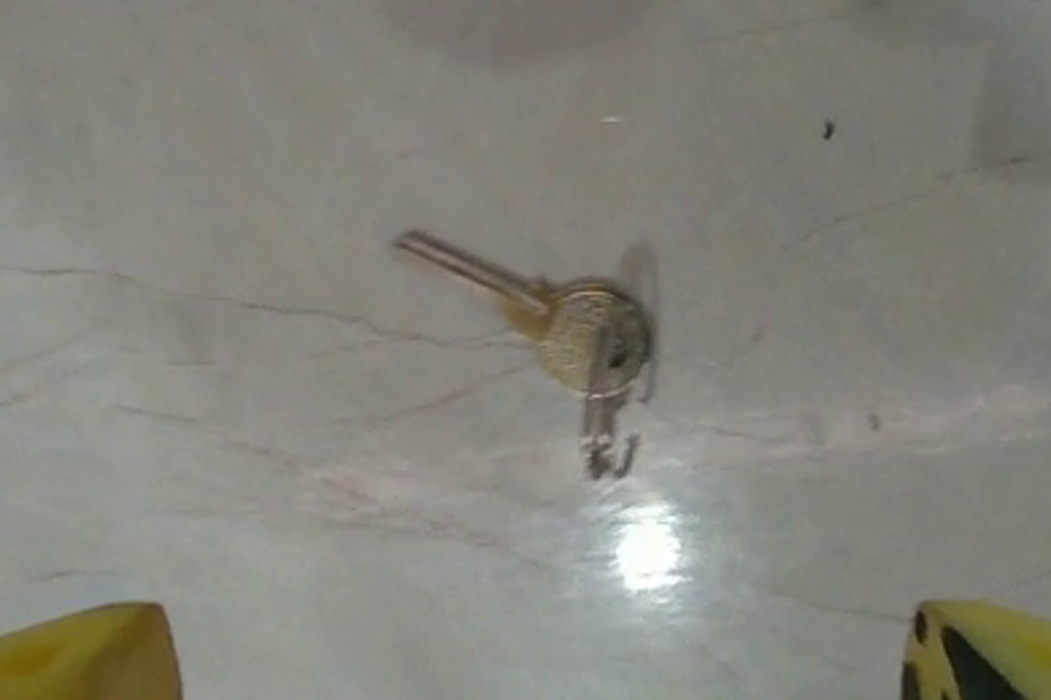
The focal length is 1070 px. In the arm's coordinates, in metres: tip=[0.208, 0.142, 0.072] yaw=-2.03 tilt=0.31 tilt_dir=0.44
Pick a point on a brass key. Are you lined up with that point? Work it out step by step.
Brass key: at (563, 320)
Spot straight below the gripper: (647, 387)
Offset right in the image ≈ -0.012 m
Offset up in the image ≈ 0.009 m
Image right, in the arm's axes = (cos(yaw), sin(yaw)) = (cos(-2.03), sin(-2.03)) = (-0.443, -0.896)
Image up, in the arm's axes = (-sin(yaw), cos(yaw)) = (0.896, -0.443)
Move = offset right · image right + offset up · image up = -0.012 · (-0.443, -0.896) + 0.009 · (0.896, -0.443) = (0.013, 0.007) m
Goal = tip + move = (0.208, 0.142) + (0.013, 0.007) = (0.221, 0.149) m
Length of the move = √(0.013² + 0.007²) = 0.015 m
Lined up (within 0.02 m)? 0.015 < 0.02, so yes
